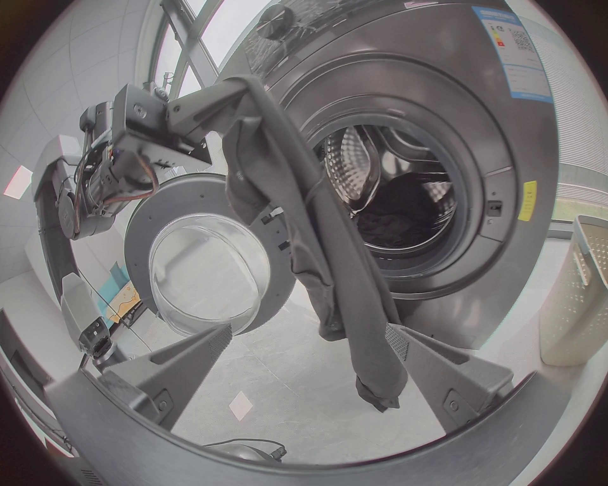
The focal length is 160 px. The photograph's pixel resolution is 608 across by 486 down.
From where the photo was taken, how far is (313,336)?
60.3 centimetres

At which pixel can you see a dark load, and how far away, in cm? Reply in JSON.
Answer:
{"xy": [400, 215], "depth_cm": 44.5}

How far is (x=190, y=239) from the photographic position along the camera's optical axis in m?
0.319

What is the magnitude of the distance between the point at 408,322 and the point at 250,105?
1.774ft

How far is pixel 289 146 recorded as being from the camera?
4.17 inches

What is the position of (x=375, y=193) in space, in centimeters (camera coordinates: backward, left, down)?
(-51.6, -24.0, -16.5)

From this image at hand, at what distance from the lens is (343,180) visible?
1.811ft

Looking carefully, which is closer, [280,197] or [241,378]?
[280,197]

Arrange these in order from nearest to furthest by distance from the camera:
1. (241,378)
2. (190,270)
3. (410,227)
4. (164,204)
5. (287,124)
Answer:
(287,124) < (164,204) < (190,270) < (410,227) < (241,378)

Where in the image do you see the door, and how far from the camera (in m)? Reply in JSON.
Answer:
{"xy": [183, 197], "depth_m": 0.279}

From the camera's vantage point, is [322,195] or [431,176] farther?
[431,176]

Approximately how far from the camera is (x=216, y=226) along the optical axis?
1.068 ft

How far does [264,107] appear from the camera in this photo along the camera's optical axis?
0.308 ft

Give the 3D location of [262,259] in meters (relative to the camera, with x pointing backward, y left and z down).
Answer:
(-0.384, 0.100, 0.040)

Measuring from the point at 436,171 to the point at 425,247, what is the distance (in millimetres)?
247

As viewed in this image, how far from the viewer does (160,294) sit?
0.299 meters

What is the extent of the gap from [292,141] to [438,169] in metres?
0.472

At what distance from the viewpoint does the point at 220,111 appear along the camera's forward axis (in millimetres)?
97

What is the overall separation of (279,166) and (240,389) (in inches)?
31.31
